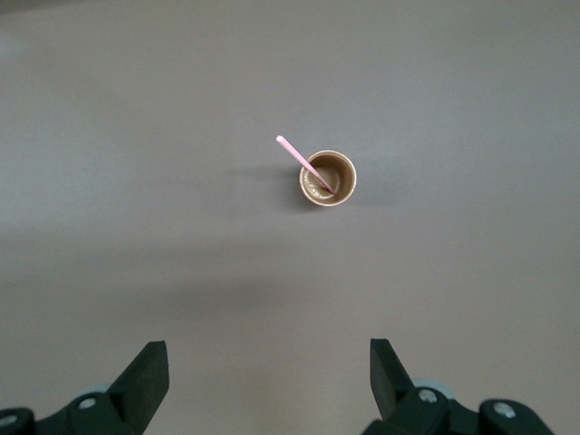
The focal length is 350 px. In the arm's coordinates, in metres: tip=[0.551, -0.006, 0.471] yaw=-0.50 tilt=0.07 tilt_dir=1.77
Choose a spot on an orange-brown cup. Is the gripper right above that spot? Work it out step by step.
Orange-brown cup: pixel (351, 176)
Spot straight below the gripper: (295, 235)
Offset right in the image ≈ 0.088 m
Offset up in the image ≈ 0.098 m
Image right, in the arm's axes = (cos(yaw), sin(yaw)) = (cos(-0.50), sin(-0.50)) = (0.878, -0.479)
Image up, in the arm's axes = (-sin(yaw), cos(yaw)) = (0.479, 0.878)
Move = offset right * image right + offset up * image up = 0.088 * (0.878, -0.479) + 0.098 * (0.479, 0.878) = (0.124, 0.044) m
Goal = tip + move = (0.551, -0.006) + (0.124, 0.044) = (0.675, 0.038) m
Distance to move = sqrt(0.124^2 + 0.044^2) = 0.132 m
Lined up (within 0.02 m)? 0.132 >= 0.02, so no
